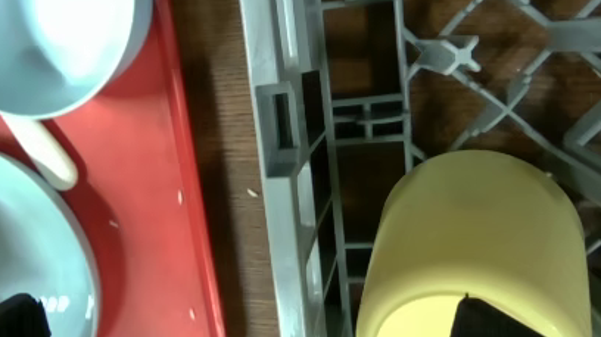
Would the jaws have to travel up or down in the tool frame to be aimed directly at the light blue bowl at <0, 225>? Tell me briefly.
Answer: Move the gripper down.
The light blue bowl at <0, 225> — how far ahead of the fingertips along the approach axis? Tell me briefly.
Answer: 7.2 inches.
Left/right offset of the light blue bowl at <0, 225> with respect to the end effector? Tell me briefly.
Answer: 6.2 inches to the left or so.
